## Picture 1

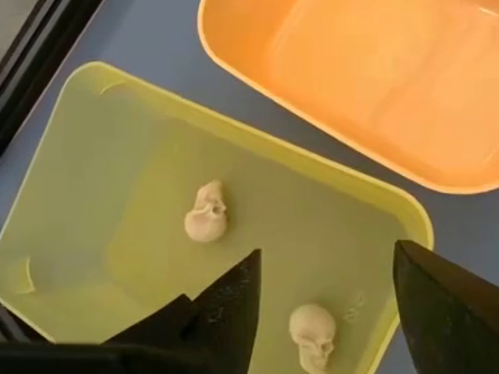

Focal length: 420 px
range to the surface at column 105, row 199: 26.2 centimetres.
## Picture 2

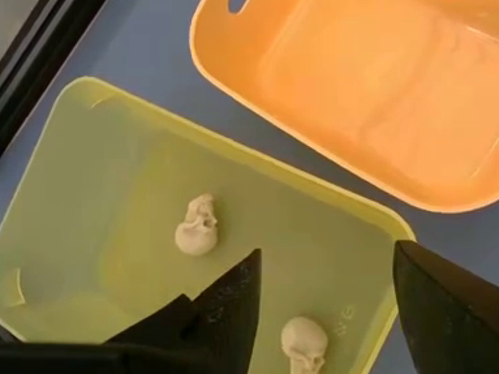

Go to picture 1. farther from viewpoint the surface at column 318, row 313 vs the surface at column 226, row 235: The surface at column 226, row 235.
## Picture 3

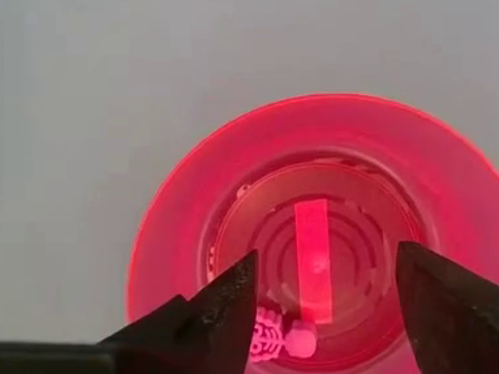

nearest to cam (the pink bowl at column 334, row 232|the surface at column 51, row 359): The surface at column 51, row 359.
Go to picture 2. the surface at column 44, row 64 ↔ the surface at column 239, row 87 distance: 16.7 centimetres.
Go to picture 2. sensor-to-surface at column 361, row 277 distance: 20.9 centimetres.
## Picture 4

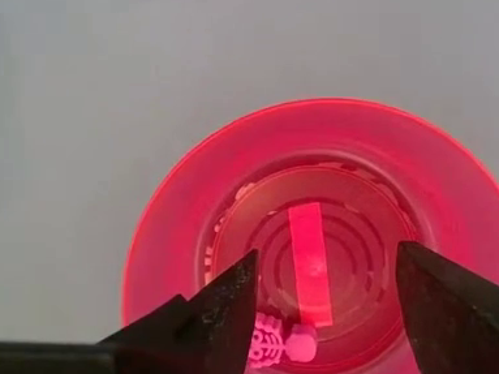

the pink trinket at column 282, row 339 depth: 15.3 centimetres.
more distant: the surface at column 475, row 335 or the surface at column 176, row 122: The surface at column 176, row 122.
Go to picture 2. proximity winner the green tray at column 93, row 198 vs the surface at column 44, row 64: The green tray at column 93, row 198.
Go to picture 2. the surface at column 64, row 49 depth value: 30.7 centimetres.
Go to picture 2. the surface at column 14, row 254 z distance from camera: 22.9 centimetres.
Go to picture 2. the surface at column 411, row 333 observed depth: 8.9 centimetres.
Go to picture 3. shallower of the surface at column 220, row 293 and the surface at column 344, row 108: The surface at column 220, row 293.
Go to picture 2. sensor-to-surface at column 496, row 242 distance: 18.8 centimetres.
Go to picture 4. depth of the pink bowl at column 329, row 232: 16.0 centimetres.
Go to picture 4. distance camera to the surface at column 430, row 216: 15.0 centimetres.
